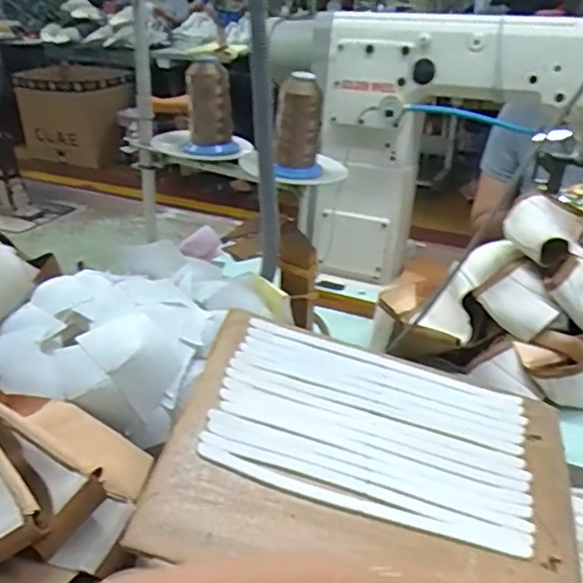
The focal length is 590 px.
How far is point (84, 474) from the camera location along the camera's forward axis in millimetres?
484

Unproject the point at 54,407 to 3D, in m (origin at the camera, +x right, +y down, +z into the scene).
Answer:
(-0.225, 0.110, 0.558)

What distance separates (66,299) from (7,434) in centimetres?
17.9

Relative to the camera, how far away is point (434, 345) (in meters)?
0.739

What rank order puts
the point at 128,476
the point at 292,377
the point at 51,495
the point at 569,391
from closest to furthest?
the point at 51,495 → the point at 128,476 → the point at 292,377 → the point at 569,391

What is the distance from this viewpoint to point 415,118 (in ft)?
2.981

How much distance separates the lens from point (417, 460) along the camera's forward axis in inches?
22.59

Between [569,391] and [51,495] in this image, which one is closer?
[51,495]

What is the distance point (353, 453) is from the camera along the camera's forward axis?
564 mm

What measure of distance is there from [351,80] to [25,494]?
71.2cm

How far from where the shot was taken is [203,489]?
19.98 inches

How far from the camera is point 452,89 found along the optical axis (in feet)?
2.796

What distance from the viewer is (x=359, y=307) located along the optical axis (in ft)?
3.349

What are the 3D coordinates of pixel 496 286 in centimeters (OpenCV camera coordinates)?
(26.3, -0.6, 75.6)

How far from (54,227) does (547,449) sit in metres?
1.108

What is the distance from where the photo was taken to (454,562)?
50.0 cm

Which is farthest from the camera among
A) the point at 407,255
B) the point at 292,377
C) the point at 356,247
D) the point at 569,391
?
the point at 407,255

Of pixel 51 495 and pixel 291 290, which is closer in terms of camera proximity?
pixel 51 495

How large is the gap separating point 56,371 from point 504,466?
0.459 metres

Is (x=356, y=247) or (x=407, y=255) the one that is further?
(x=407, y=255)

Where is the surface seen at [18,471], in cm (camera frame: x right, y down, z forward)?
(-22.5, 14.9, 48.6)

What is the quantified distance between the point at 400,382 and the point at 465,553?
189mm

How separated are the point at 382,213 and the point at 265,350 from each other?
39.8 centimetres
